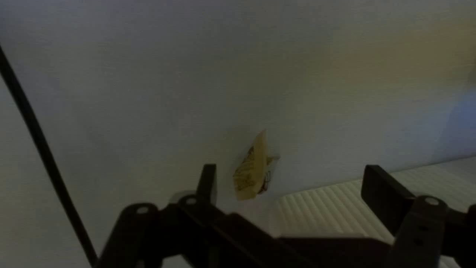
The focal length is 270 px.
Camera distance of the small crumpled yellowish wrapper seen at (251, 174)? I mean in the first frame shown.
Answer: Approx. 18.7 centimetres.
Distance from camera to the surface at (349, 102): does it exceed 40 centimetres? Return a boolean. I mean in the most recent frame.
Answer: False
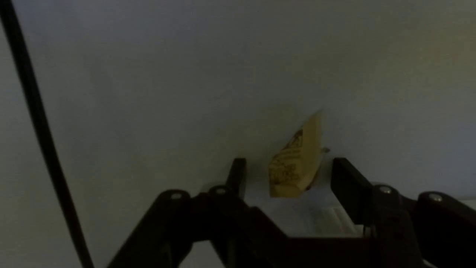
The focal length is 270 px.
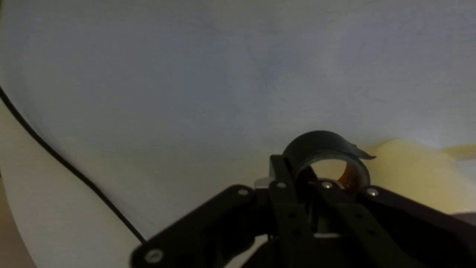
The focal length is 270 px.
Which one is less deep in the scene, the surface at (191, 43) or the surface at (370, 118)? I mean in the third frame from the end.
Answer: The surface at (191, 43).
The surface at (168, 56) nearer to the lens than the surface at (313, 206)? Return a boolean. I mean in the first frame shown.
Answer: True
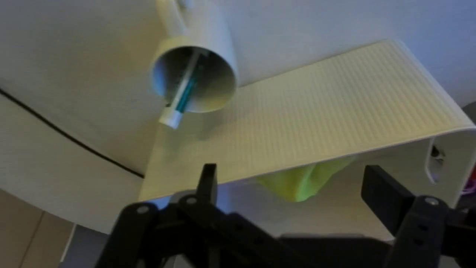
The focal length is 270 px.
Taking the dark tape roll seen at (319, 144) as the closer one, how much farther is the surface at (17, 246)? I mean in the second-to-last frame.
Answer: Approx. 29.6 centimetres.
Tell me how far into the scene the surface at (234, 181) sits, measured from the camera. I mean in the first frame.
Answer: Approx. 19.9 centimetres.
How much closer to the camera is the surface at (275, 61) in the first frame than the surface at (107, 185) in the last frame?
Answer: 45.0 centimetres.
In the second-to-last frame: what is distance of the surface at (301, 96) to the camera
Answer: Approx. 25.2 centimetres.
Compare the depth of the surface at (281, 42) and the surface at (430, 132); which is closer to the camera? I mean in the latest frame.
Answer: The surface at (430, 132).
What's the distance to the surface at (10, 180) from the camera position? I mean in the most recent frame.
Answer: Approx. 60.7 centimetres.
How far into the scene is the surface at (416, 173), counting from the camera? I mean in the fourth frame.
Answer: Approx. 38.3 centimetres.
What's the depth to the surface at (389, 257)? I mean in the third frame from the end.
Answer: Approx. 7.5 centimetres.
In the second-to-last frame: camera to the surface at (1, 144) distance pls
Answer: Approx. 35.3 centimetres.
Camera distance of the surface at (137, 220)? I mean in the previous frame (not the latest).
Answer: Approx. 38.0 centimetres.
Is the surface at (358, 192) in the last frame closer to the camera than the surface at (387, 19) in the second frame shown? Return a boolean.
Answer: False
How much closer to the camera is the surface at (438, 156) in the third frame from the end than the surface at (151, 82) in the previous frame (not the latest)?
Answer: 10.5 centimetres.
